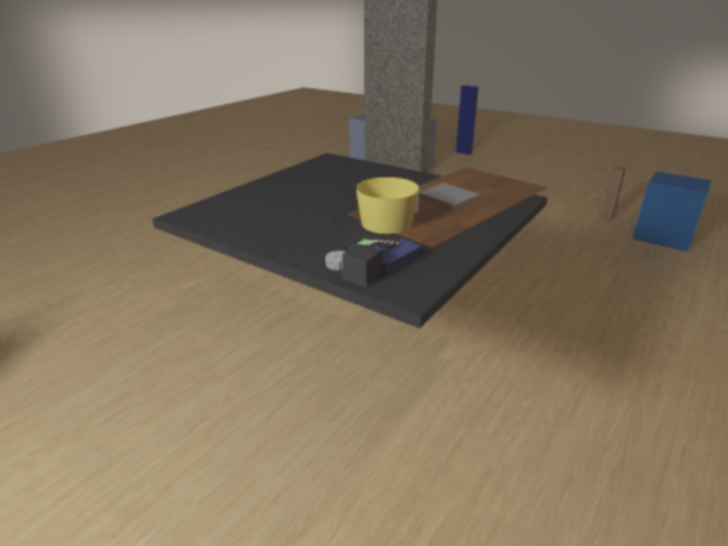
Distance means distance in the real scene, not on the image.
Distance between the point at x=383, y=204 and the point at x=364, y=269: 241 mm
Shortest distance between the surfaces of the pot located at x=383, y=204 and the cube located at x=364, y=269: 166 mm
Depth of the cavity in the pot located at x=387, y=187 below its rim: 90 mm
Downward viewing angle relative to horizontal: 29°
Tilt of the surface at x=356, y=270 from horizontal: 90°
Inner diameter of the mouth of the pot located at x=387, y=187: 146 mm
